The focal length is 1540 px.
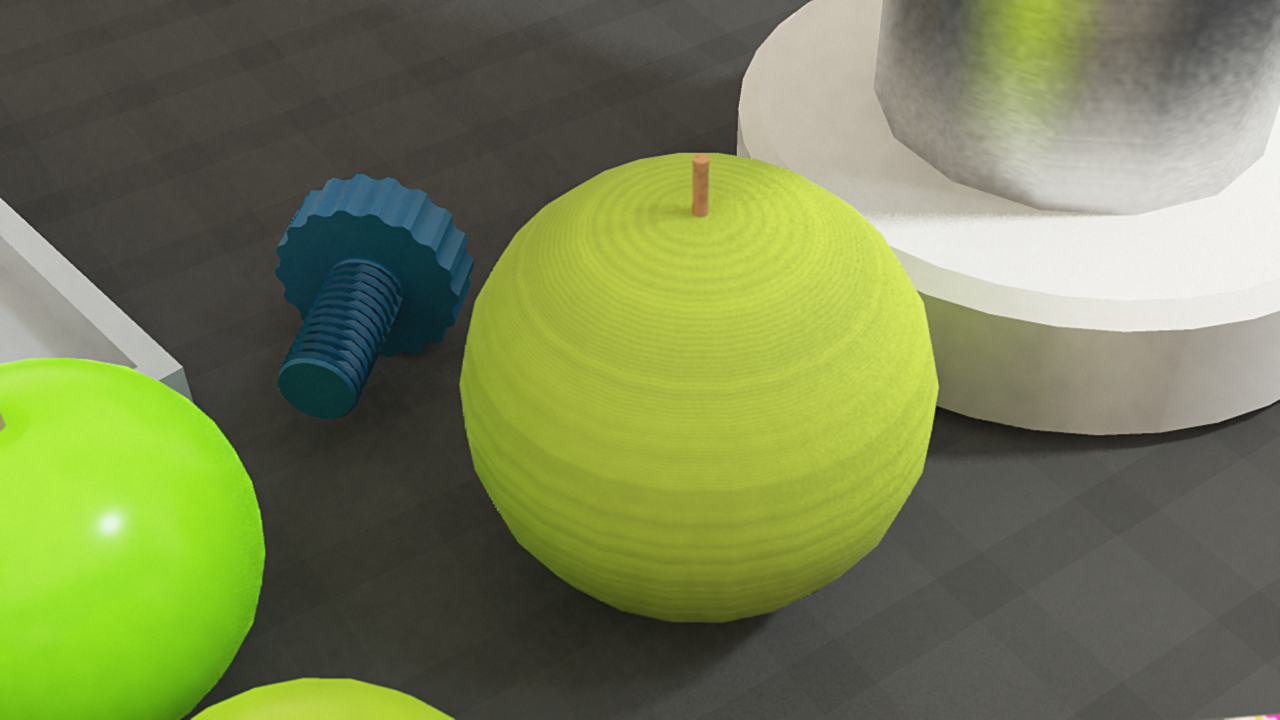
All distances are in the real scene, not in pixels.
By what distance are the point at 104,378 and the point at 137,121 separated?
0.170 metres

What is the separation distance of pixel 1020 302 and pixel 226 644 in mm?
152

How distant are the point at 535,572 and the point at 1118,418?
115mm

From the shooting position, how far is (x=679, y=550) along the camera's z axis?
231 millimetres

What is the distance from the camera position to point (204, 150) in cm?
38.0

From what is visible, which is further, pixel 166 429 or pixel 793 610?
pixel 793 610

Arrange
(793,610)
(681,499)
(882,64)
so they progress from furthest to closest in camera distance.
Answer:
1. (882,64)
2. (793,610)
3. (681,499)

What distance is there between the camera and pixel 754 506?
0.748 ft

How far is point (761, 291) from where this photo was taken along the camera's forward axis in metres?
0.228

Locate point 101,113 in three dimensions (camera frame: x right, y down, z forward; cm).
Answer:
(-13.7, -6.3, 39.3)

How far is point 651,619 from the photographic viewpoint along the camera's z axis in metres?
0.273

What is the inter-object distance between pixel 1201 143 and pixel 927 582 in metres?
0.099

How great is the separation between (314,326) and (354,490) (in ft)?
0.107

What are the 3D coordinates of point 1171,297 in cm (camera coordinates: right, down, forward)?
(9.7, -1.1, 28.1)

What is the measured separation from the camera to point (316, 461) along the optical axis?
0.302m

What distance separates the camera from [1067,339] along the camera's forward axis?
0.284 m

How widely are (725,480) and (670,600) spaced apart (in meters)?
0.027

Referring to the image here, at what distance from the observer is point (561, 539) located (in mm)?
240

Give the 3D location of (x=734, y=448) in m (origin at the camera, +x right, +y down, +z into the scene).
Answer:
(0.014, 0.013, 0.224)

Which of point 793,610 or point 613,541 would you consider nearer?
point 613,541

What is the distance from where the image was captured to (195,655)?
23.2 cm

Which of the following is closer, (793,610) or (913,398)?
(913,398)

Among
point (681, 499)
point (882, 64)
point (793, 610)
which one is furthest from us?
point (882, 64)
